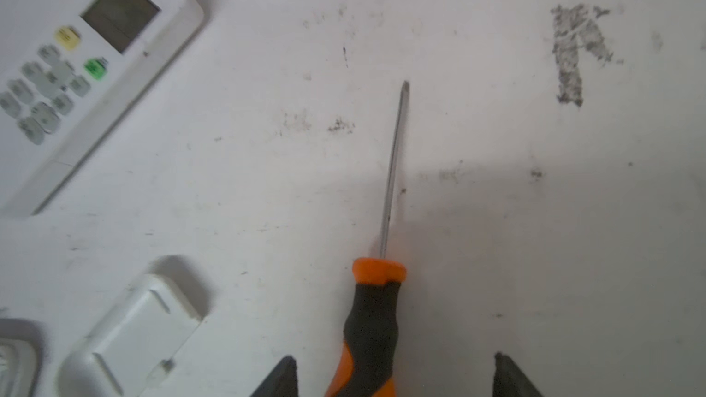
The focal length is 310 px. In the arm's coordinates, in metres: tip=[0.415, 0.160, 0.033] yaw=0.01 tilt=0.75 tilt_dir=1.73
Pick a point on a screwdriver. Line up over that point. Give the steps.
Screwdriver: pixel (372, 329)
Going straight down, the gripper lands at: (396, 365)
Error right in the picture ≈ -0.007 m
Error up in the picture ≈ 0.011 m
Picture right, in the arm's axes = (cos(yaw), sin(yaw)) = (cos(0.01), sin(0.01)) = (1.000, 0.010)
Picture up, in the arm's axes = (-sin(yaw), cos(yaw)) = (-0.010, 1.000)
Move = error right × picture right + error up × picture up = -0.007 × (1.000, 0.010) + 0.011 × (-0.010, 1.000) = (-0.007, 0.011) m
New position = tip + move = (0.415, 0.160) + (-0.007, 0.011) = (0.408, 0.171) m
Distance to move = √((-0.007)² + 0.011²) = 0.013 m
Lined up before the move (within 0.02 m)? 0.013 < 0.02, so yes
